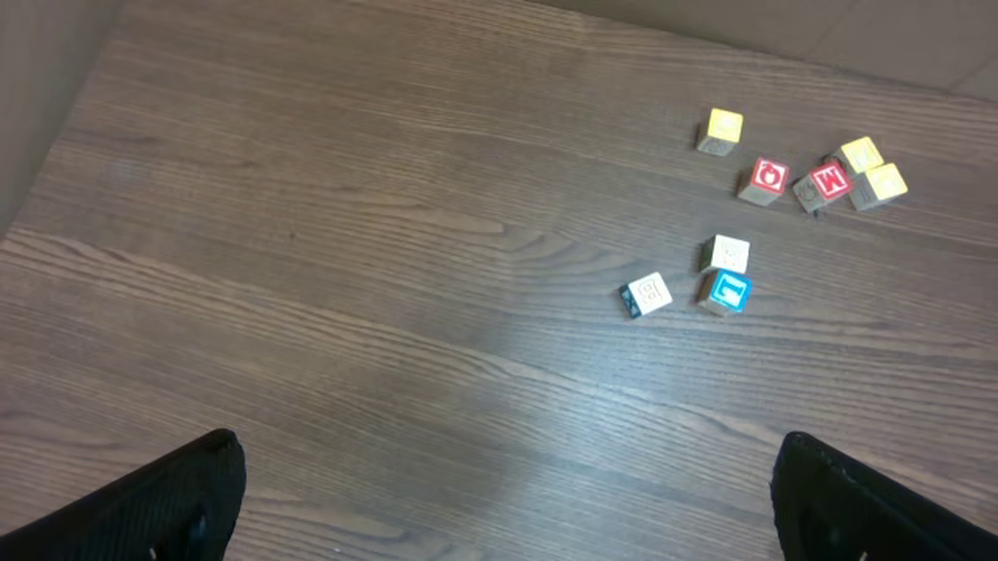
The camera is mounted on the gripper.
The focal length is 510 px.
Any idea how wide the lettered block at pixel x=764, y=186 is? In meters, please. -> Around 0.034 m.
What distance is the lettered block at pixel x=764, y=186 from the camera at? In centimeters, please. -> Around 46.3 cm.
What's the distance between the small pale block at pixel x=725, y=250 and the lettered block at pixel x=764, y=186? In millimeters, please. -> Around 74 mm.
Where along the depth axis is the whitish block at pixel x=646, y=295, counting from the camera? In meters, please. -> Around 0.440 m.
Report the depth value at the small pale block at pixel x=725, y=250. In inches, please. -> Around 17.7 in.
